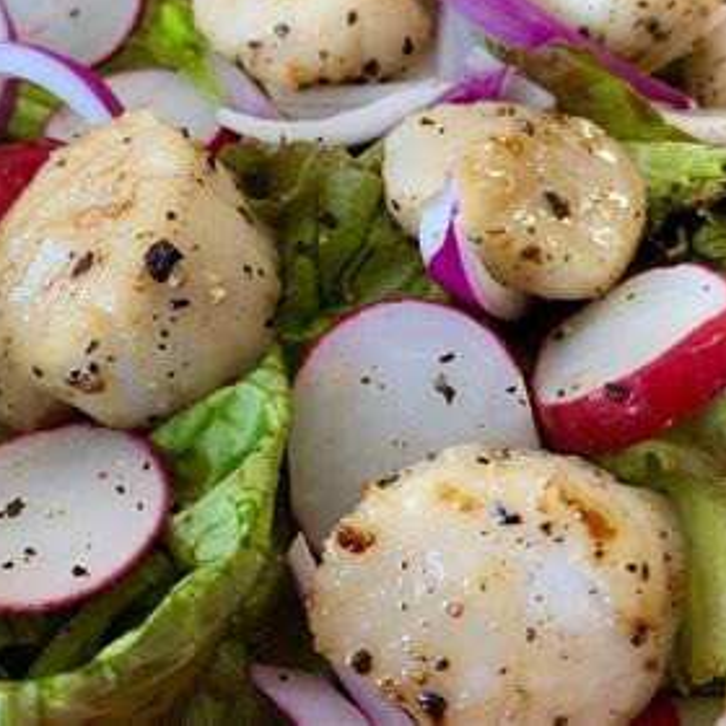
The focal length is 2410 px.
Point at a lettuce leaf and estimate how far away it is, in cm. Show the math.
Position in the image: (327, 234)
Endpoints: (278, 149), (366, 302)
Span in pixels = sqrt((366 - 278)^2 + (302 - 149)^2) = 177 px
Physical span ≈ 2.2 cm
Distance from the camera = focal length * physical span / span in pixels = 2410 * 2.2 / 177 = 30.0 cm
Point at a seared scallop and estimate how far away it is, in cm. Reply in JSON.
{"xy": [120, 283], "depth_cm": 27.5}
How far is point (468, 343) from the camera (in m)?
0.284
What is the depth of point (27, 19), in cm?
35.6
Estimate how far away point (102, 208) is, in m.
0.285
